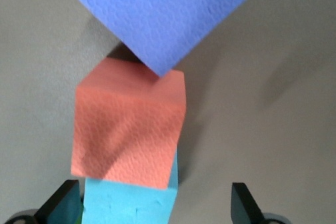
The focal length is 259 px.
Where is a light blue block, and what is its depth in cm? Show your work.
Position in the image: (129, 219)
Endpoints: (84, 194), (174, 203)
Size in pixels = √((174 − 84)² + (203 − 194)²) = 90 px
Real size ≈ 5.9 cm
Distance from the camera = focal length × real size ÷ size in pixels = 259 × 5.9 ÷ 90 = 17.0 cm
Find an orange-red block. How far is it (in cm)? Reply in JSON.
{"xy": [129, 128], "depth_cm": 14.3}
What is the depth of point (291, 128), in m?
0.213
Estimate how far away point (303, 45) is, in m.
0.187
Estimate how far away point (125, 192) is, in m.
0.165
